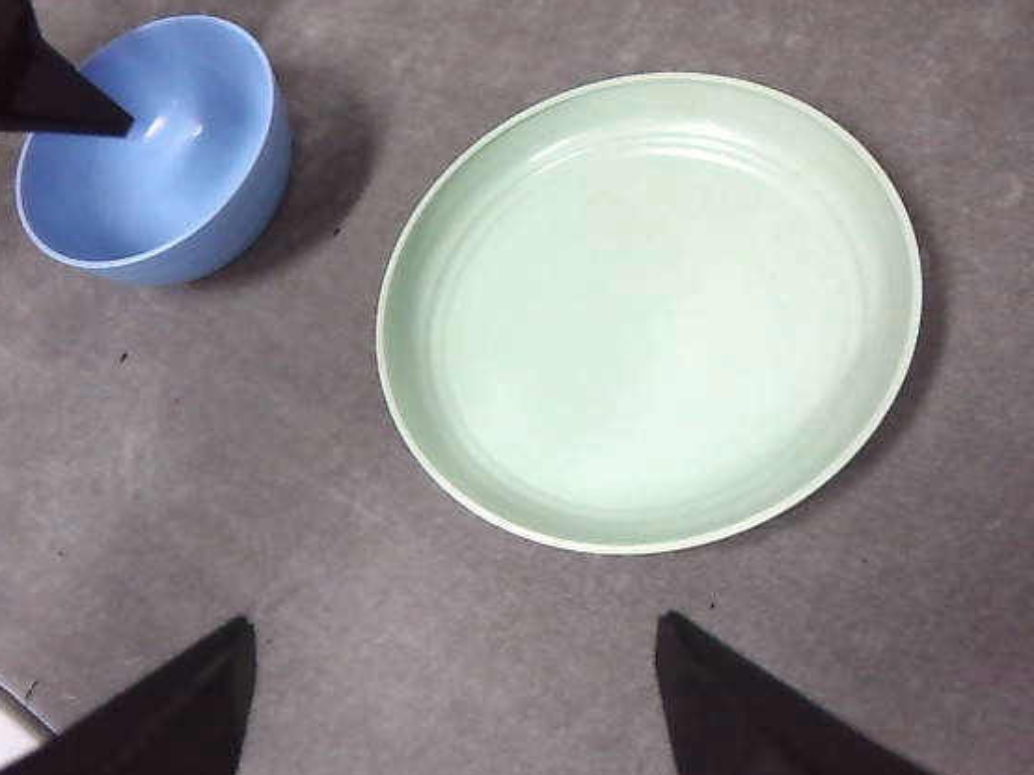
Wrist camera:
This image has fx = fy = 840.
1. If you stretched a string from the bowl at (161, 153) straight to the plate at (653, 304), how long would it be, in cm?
Looks like 26.9 cm.
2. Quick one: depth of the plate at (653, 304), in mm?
It's about 340 mm away.
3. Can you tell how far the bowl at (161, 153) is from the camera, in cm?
I'd estimate 43.8 cm.
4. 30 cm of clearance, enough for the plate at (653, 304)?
yes
